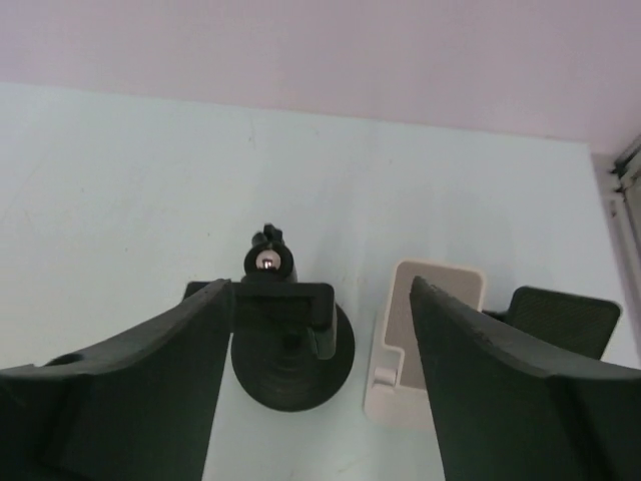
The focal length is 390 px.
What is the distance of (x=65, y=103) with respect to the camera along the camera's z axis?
53.7 cm

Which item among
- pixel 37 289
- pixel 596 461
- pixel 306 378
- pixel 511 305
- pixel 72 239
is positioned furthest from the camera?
pixel 72 239

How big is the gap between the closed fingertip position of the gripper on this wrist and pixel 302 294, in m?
0.033

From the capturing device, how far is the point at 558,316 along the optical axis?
0.850 feet

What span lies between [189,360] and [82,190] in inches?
17.54

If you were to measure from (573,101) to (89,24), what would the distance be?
1.865 feet

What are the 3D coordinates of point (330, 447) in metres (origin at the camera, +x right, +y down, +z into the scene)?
(0.004, 0.168, 0.321)

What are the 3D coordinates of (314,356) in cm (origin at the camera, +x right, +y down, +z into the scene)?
(-0.9, 9.9, 34.4)

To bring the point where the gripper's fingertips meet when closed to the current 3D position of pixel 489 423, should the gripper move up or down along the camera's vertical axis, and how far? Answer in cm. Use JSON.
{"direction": "down", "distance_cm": 2.0}

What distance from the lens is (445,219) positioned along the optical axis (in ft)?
1.429

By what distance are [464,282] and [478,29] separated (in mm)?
277

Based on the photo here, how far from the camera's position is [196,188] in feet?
1.511

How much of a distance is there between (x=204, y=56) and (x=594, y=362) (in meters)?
0.505

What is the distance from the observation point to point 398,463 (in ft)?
1.032

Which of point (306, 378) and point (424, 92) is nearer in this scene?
point (306, 378)

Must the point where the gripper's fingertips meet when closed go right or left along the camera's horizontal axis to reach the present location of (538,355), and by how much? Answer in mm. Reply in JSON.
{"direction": "right", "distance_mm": 44}

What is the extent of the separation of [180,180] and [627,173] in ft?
1.828

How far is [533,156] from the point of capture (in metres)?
0.481

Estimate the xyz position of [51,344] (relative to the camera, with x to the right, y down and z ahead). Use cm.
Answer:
(-25.9, 9.6, 36.6)

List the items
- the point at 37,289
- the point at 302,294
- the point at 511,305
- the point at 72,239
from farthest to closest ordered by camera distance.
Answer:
1. the point at 72,239
2. the point at 37,289
3. the point at 511,305
4. the point at 302,294

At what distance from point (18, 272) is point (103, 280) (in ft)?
0.305

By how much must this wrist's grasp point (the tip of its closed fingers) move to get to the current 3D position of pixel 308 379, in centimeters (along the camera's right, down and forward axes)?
(-1.2, 10.0, 18.5)

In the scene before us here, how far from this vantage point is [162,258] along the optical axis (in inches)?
16.28

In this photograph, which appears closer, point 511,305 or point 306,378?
point 511,305

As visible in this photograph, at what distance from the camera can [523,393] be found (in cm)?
6.6

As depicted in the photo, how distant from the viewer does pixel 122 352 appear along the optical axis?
0.266ft

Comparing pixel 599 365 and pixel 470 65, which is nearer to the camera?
pixel 599 365
